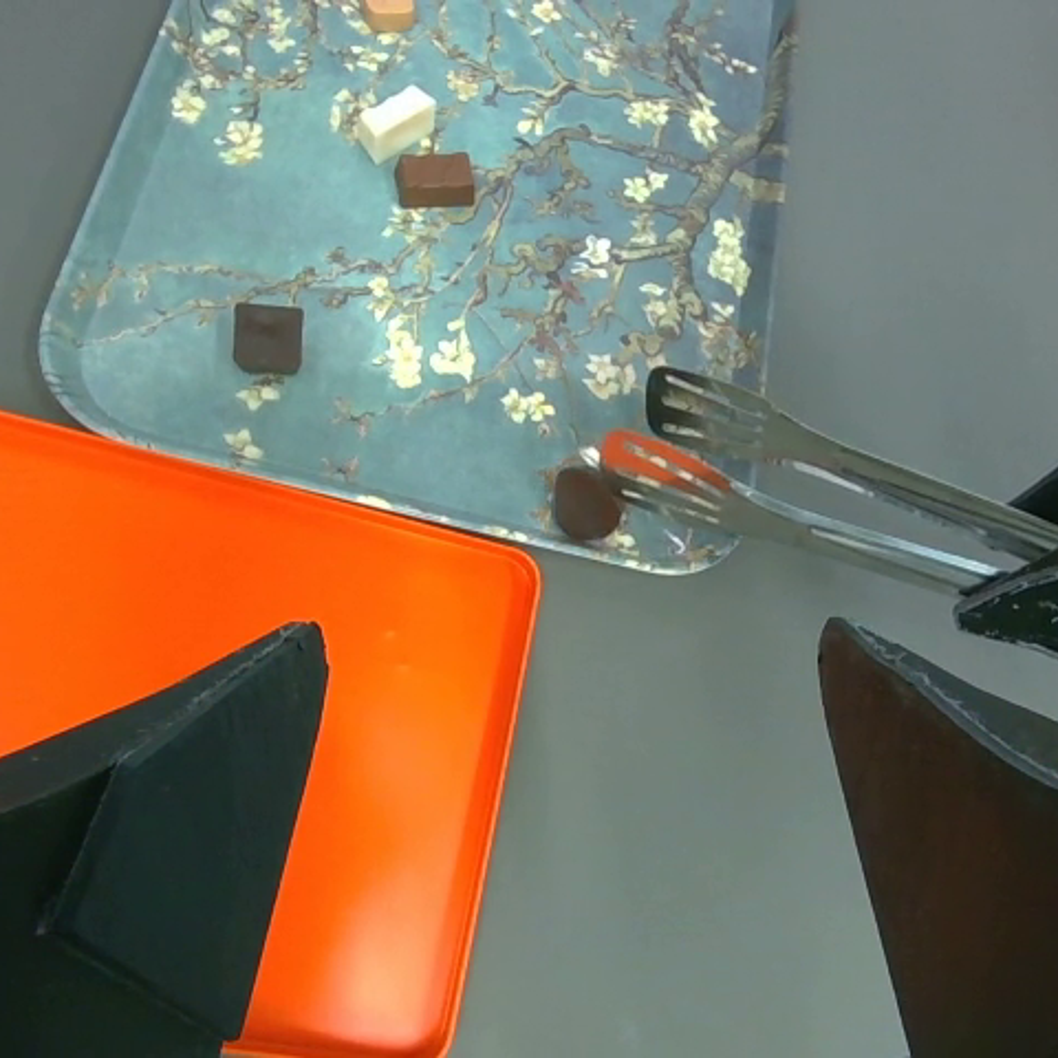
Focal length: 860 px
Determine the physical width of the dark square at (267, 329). Around 2.6 centimetres, I'd say.
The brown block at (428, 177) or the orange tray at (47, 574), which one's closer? The orange tray is the nearer one.
